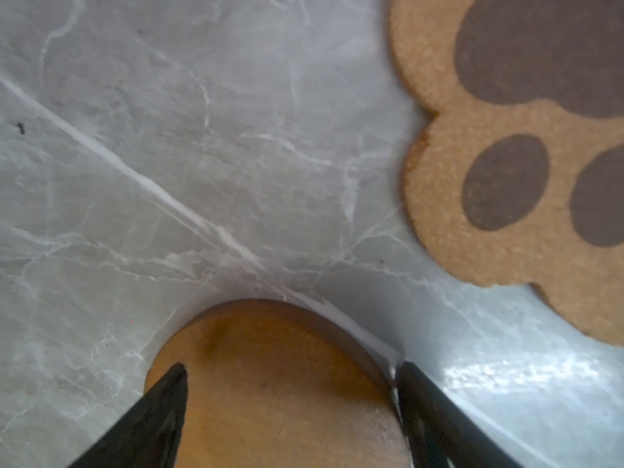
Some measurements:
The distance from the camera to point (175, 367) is 87 mm.
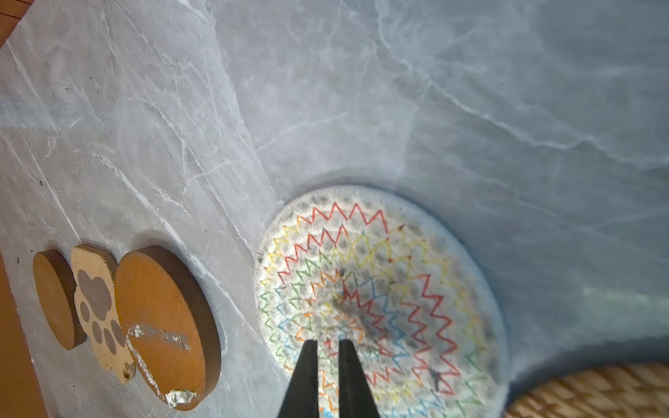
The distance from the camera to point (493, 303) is 85 mm.
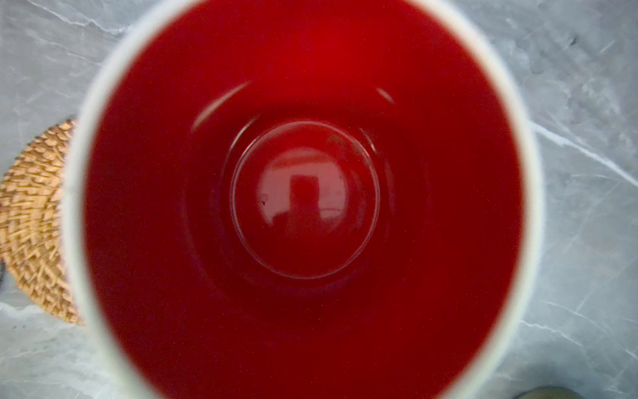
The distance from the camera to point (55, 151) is 117 mm.
